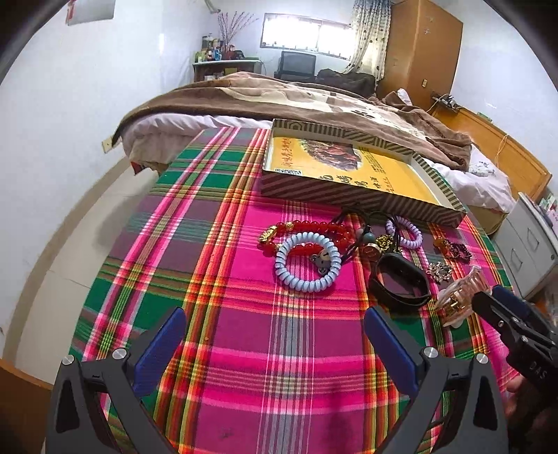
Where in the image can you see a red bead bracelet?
(314, 227)

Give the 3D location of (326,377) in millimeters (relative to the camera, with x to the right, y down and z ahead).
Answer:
(34, 93, 126)

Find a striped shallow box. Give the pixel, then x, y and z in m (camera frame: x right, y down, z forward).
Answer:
[314,190], at (0.043, -0.062, 0.240)

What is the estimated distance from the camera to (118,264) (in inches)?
6.51

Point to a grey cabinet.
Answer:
(530,244)

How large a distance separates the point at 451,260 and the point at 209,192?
329 mm

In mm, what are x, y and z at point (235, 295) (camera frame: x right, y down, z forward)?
(-32, 40, 163)

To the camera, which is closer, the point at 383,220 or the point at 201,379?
the point at 201,379

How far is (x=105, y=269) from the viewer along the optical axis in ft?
0.520

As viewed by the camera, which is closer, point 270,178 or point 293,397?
point 293,397

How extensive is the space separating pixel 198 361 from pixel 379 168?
397 millimetres

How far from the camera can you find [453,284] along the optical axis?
5.50 inches

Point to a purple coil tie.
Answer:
(405, 232)

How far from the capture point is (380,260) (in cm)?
18.7

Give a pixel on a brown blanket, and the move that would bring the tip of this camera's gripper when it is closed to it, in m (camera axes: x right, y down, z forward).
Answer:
(279, 101), offset (0.013, -0.666, 0.669)

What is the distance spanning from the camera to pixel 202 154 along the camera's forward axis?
0.319 meters

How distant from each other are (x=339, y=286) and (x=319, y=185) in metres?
0.117

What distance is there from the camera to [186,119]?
1.780ft

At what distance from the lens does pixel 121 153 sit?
3.706 ft

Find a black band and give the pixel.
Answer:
[398, 283]

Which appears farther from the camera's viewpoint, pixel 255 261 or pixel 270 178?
pixel 270 178

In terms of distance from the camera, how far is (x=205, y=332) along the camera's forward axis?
140 mm

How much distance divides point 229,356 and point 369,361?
10.4cm
